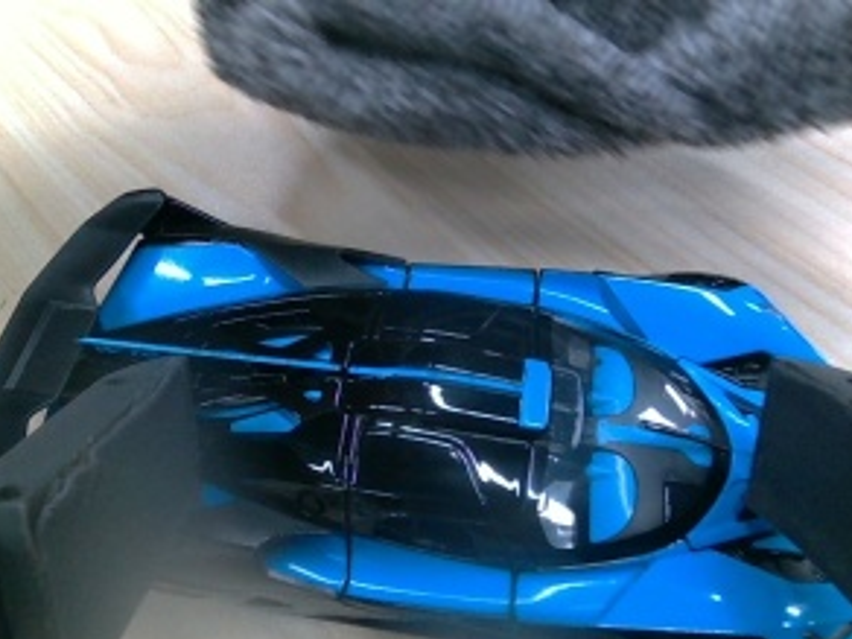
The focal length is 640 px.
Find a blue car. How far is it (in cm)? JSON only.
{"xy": [479, 424], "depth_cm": 9.4}
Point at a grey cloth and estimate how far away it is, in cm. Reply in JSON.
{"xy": [552, 77], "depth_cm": 11.2}
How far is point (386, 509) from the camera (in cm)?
9.3
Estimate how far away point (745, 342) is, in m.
0.109
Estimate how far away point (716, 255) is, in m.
0.149
